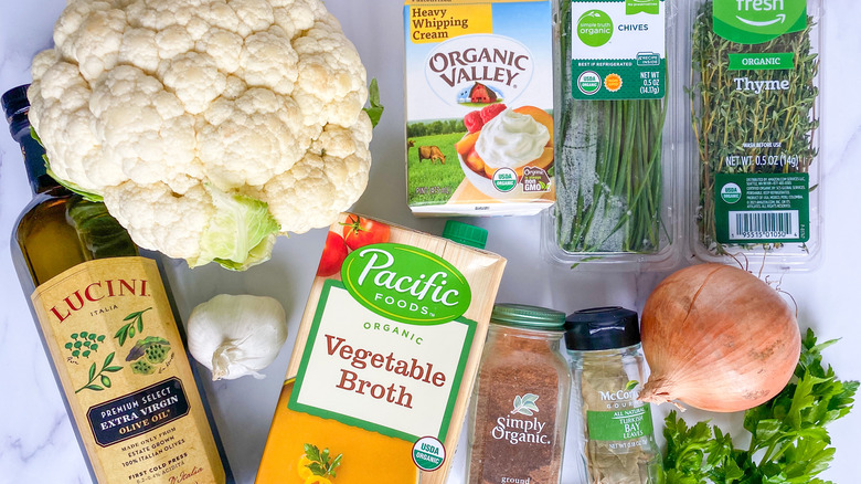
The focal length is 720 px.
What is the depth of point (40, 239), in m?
0.370
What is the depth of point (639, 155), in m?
0.414
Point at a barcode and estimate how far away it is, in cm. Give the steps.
Position in the image: (764, 224)
Edge pixels: (730, 225), (797, 223)
Size in pixels = sqrt((797 - 730)^2 + (225 - 223)^2) = 67 px
True size: about 3.9 cm
Distance from the camera = focal length * true size / size in pixels = 720 * 3.9 / 67 = 41.9 cm
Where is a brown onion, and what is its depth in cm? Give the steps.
Position in the image: (718, 339)
Edge pixels: (642, 334), (800, 346)
Size in pixels = sqrt((800 - 642)^2 + (346 - 334)^2) = 158 px
True size: about 8.5 cm
Distance from the camera = focal length * true size / size in pixels = 720 * 8.5 / 158 = 38.7 cm
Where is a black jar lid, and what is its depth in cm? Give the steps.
Position in the image: (602, 328)
Edge pixels: (565, 332), (639, 326)
Size in pixels = sqrt((639 - 565)^2 + (332 - 326)^2) = 74 px
True size: about 4.0 cm
Distance from the camera = focal length * true size / size in pixels = 720 * 4.0 / 74 = 38.9 cm
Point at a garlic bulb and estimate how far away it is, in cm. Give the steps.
Position in the image: (236, 334)
Edge pixels: (189, 345), (286, 324)
Size in pixels = sqrt((286 - 189)^2 + (345 - 324)^2) = 99 px
True size: about 5.5 cm
Distance from the camera = focal length * true size / size in pixels = 720 * 5.5 / 99 = 40.0 cm
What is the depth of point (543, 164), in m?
0.377
